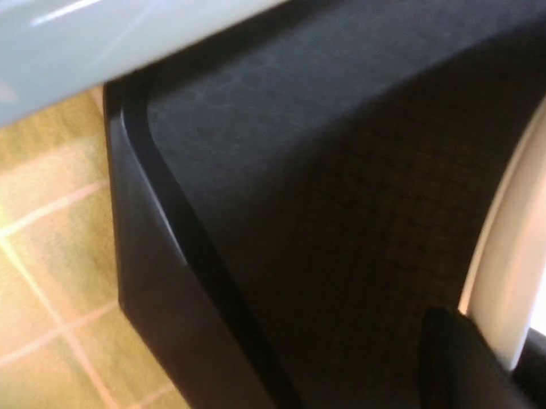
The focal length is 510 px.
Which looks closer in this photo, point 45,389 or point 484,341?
point 484,341

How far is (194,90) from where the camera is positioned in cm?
15.4

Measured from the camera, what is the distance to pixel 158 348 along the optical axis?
16.7 cm

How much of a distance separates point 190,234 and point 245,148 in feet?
0.106

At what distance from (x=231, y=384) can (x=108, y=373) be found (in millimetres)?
45

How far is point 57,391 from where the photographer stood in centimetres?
17.9

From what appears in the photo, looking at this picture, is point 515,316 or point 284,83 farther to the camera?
point 284,83

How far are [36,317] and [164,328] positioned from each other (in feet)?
0.142

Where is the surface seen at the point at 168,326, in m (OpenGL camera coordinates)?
(-0.034, -0.040, -0.166)

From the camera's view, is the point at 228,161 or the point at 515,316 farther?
the point at 228,161

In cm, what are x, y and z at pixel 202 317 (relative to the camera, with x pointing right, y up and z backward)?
(-2.3, -3.8, -16.9)

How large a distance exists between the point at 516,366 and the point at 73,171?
0.439 feet

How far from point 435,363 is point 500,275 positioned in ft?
0.073

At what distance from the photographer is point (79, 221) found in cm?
16.8

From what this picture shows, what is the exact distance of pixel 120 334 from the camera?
0.183 meters

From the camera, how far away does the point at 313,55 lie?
0.165m

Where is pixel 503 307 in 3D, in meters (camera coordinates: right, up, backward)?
(0.045, -0.020, -0.100)

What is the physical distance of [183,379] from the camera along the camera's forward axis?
173 millimetres

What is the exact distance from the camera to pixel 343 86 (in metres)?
0.172

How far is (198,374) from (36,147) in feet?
0.293

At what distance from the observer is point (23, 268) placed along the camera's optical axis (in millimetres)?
166
